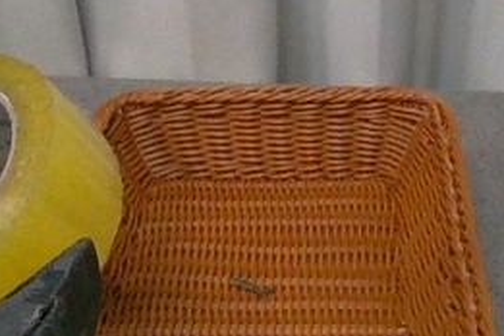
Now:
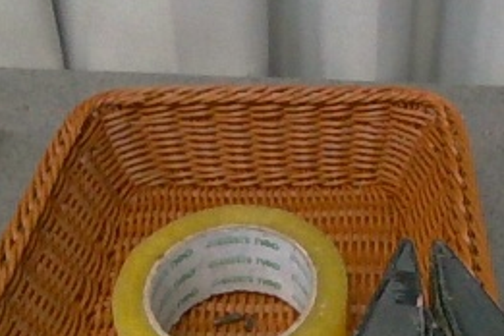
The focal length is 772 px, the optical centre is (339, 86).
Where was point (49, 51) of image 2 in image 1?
[74, 58]
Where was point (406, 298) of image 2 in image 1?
on the gripper
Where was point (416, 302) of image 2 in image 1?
on the gripper
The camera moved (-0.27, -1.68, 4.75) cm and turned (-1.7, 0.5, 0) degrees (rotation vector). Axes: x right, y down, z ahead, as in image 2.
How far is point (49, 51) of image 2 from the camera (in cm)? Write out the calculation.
Match in image 1: (74, 58)
Lens distortion: small
With the camera's turn undone = (74, 58) rotated by (1.7, -0.5, 0) degrees = (66, 35)
Shift in x = 66 - 49 = 17 px
Pixels from centre = 66 - 339 = -273 px
Depth = (focal length * move right - pixels from centre * move ahead) / shift = (772 * (-0.27) - (-273) * 4.75) / 17 = (-208.44 - (-1296.75)) / 17 = 1088.31 / 17 = 64.0 cm
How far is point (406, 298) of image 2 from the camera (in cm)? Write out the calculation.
Match in image 1: it moves with the camera, so can't triangulate
Depth ~ 8.4 cm
